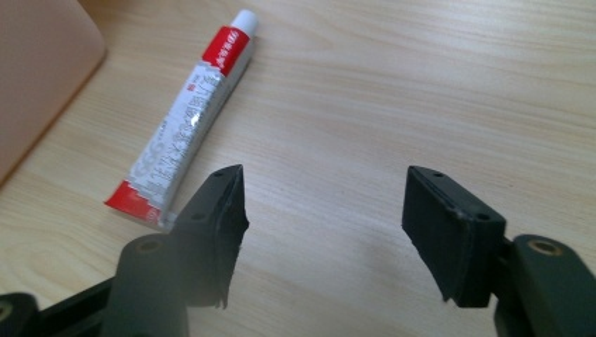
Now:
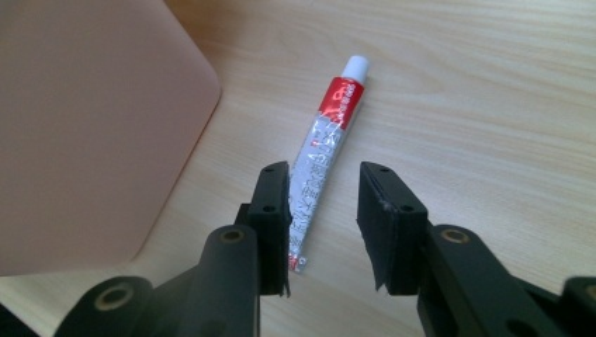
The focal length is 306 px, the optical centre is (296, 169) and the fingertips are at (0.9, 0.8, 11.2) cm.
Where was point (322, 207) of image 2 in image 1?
[197, 158]
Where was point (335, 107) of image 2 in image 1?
[217, 53]
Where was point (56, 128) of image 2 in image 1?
out of view
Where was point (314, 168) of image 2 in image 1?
[187, 112]
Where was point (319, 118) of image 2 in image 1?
[199, 64]
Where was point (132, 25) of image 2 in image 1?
out of view
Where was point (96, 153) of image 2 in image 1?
out of view
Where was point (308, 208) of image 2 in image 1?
[177, 153]
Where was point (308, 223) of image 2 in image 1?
[177, 171]
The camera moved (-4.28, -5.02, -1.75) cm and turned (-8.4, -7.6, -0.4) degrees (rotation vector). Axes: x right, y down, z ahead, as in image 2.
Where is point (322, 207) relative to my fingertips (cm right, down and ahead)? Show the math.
In image 1: (197, 158)
Lens distortion: small
Corrected for the turn = (197, 158) rotated by (8.4, 7.6, 0.4) degrees = (239, 113)
Disparity in y = 113 - 207 = -94 px
Pixels from centre = 113 - 169 = -56 px
Depth = (focal length · move down - pixels from centre · move ahead) / disparity = (306 · (-5.02) - (-56) · (-1.75)) / (-94) = (-1536.12 - 98) / (-94) = -1634.12 / (-94) = 17.4 cm
Right of the camera = (x - centre x) · depth / focal length = (322 - 296) · 17.4 / 306 = 1.5 cm
Down from the camera = (y - centre y) · depth / focal length = (207 - 169) · 17.4 / 306 = 2.2 cm
From the fingertips = (right, down, depth) - fingertips = (1.5, 2.2, 17.4) - (0.9, 0.8, 11.2) = (0.6, 1.4, 6.2) cm
Between the fingers? no
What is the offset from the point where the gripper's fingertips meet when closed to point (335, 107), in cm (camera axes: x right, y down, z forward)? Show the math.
In image 1: (217, 53)
Lens distortion: small
Corrected for the turn = (217, 53) rotated by (8.4, 7.6, 0.4) degrees = (256, 2)
Disparity in y = 2 - 107 = -105 px
Pixels from centre = 2 - 169 = -167 px
Depth = (focal length · move down - pixels from centre · move ahead) / disparity = (306 · (-5.02) - (-167) · (-1.75)) / (-105) = (-1536.12 - 292.25) / (-105) = -1828.37 / (-105) = 17.4 cm
Right of the camera = (x - centre x) · depth / focal length = (335 - 296) · 17.4 / 306 = 2.2 cm
Down from the camera = (y - centre y) · depth / focal length = (107 - 169) · 17.4 / 306 = -3.5 cm
From the fingertips = (right, down, depth) - fingertips = (2.2, -3.5, 17.4) - (0.9, 0.8, 11.2) = (1.3, -4.3, 6.2) cm
Between the fingers? no
